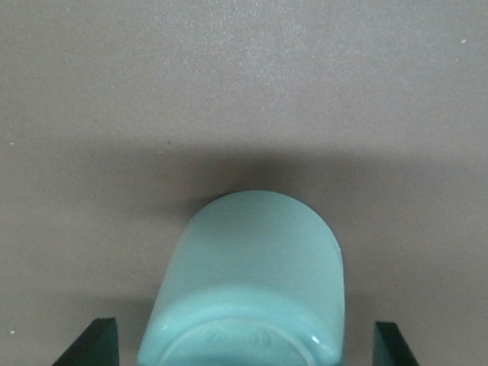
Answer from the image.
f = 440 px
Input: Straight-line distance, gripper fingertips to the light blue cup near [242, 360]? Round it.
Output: 2 in
